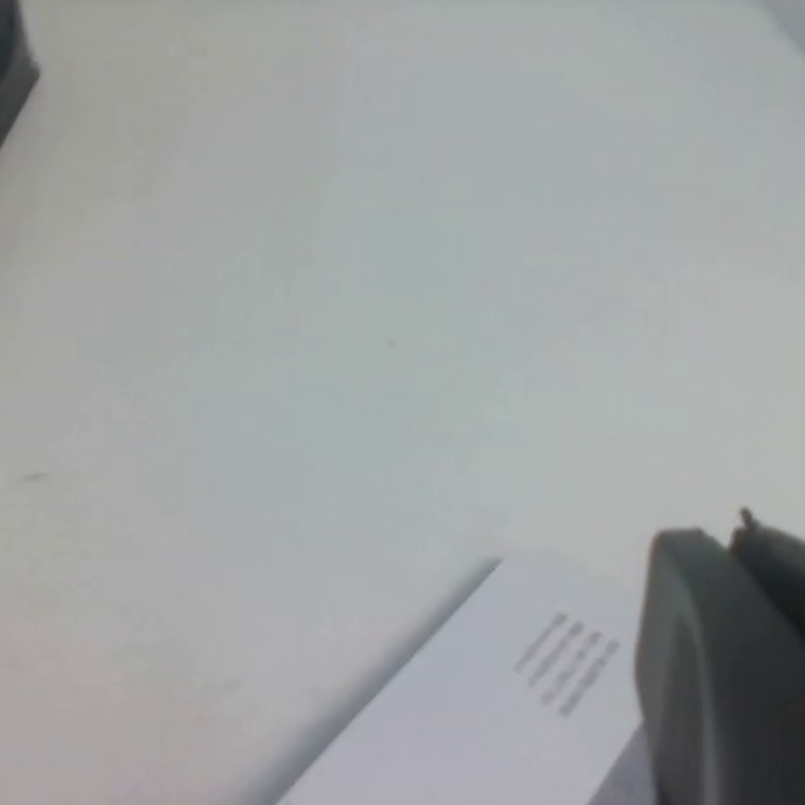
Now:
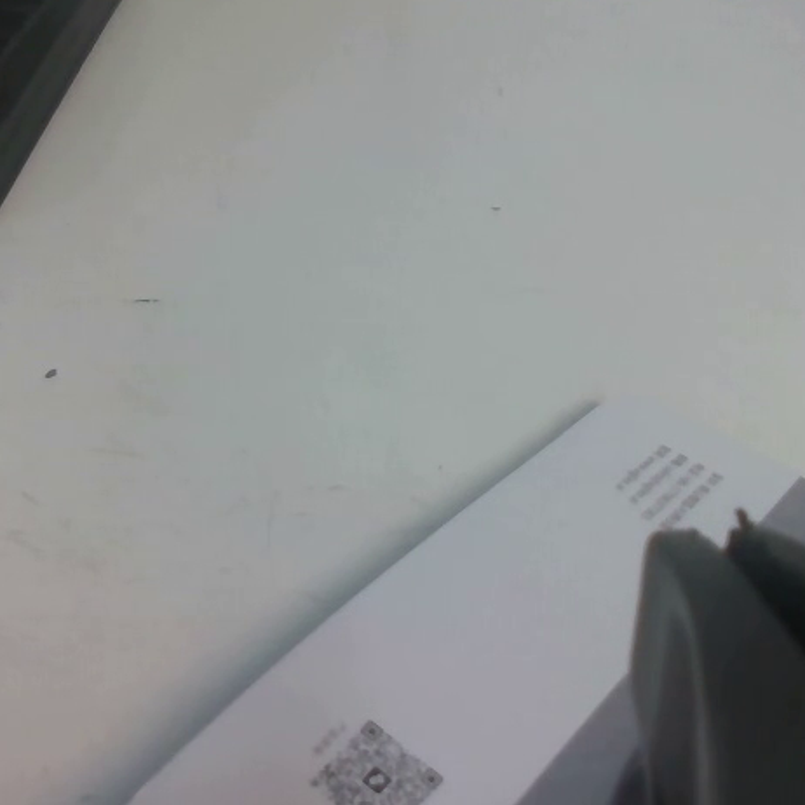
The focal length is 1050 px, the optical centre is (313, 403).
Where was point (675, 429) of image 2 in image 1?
[572, 592]
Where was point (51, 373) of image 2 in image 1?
out of view
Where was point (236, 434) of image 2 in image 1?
[126, 630]
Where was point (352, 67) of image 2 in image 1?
[245, 193]
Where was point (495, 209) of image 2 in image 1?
[389, 346]
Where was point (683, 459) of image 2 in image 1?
[580, 627]
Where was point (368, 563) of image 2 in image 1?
[265, 776]
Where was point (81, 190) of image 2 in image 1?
out of view
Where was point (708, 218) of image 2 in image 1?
[599, 343]
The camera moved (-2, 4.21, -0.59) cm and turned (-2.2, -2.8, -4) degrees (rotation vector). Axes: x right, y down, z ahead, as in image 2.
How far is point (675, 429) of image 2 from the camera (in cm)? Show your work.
Same point in image 1: (572, 592)
Lens distortion: small
Without the rotation = (572, 592) rotated by (2.2, 2.8, 4) degrees = (613, 572)
Disparity in y = 572 - 429 = 143 px
Pixels from centre = 572 - 403 = 169 px
Depth = (focal length · move down - pixels from centre · move ahead) / disparity = (1050 · 4.21 - 169 · (-0.59)) / 143 = (4420.5 - (-99.71)) / 143 = 4520.21 / 143 = 31.6 cm
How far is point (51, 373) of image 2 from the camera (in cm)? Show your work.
Same point in image 1: out of view, so can't triangulate
Depth ≈ 34.1 cm
